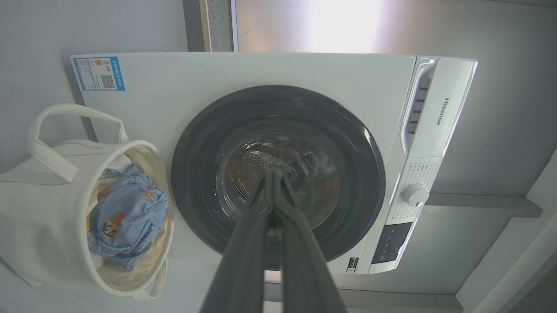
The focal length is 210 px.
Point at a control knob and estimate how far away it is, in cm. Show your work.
Location: (414, 194)
Edges: (408, 204), (423, 186)
Span in pixels = √((423 − 408)² + (204 − 186)²) = 23 px
Real span ≈ 5.2 cm
Distance = focal length × real span ÷ span in pixels = 210 × 5.2 ÷ 23 = 47.5 cm
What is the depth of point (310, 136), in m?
0.44
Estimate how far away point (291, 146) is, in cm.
47.1
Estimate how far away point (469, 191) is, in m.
1.27
